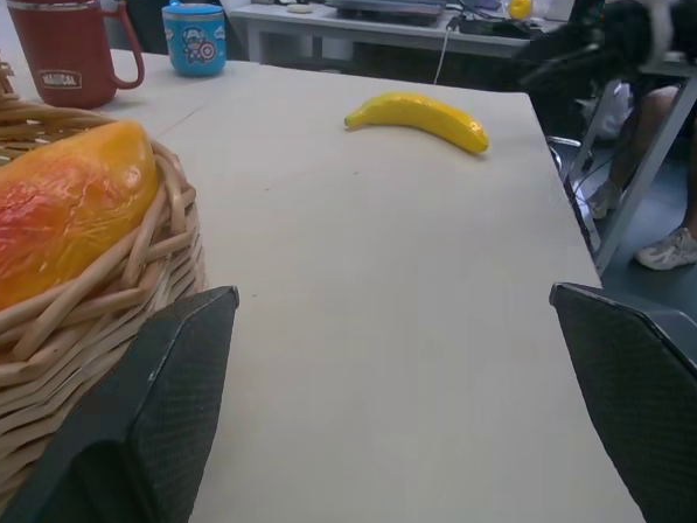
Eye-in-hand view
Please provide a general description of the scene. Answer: Two dark gripper fingers extend over a white tabletop on which a yellow banana lies. A basket holding an orange and red fruit stands on the left, with a dark red mug and a blue cup behind it. In the background there are another table with equipment and, on the right, a person's legs and light-coloured shoes.
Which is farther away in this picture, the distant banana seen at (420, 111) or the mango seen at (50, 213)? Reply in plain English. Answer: The distant banana.
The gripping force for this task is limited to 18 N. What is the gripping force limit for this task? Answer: The gripping force limit is 18 N.
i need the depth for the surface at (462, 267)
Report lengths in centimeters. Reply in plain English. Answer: About 31.3 cm from the camera.
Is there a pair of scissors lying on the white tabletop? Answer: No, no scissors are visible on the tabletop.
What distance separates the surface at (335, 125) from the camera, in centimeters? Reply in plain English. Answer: Roughly 52.5 cm from the viewpoint.
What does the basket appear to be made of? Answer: Woven wicker
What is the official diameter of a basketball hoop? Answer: An official basketball hoop has an inside diameter of about 45 centimetres, or 18 inches.
